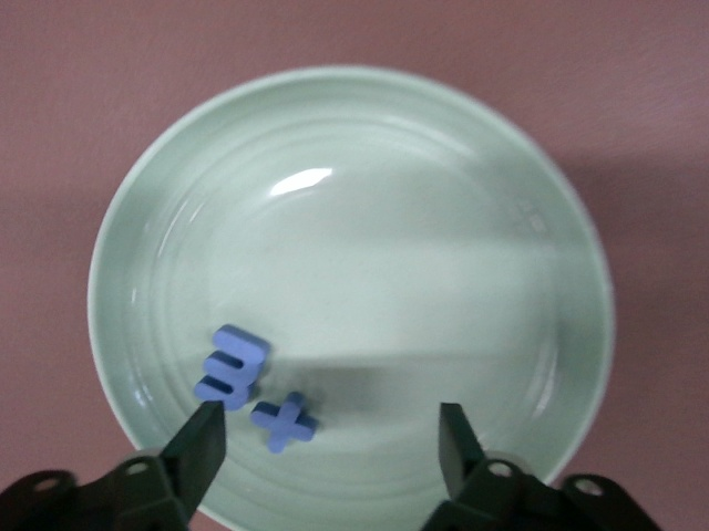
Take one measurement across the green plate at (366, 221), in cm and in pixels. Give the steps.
True span ≈ 19.4 cm
Opposite edges: (88, 299), (613, 299)
Apparent span = 613 - 88 = 525 px
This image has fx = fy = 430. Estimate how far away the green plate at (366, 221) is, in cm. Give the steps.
Depth = focal length * true span / apparent span = 430 * 19.4 / 525 = 15.9 cm
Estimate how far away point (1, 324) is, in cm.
20.3
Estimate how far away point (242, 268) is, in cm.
18.3
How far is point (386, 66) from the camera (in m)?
0.164
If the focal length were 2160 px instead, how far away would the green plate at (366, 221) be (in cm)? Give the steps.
Depth = focal length * true span / apparent span = 2160 * 19.4 / 525 = 79.8 cm
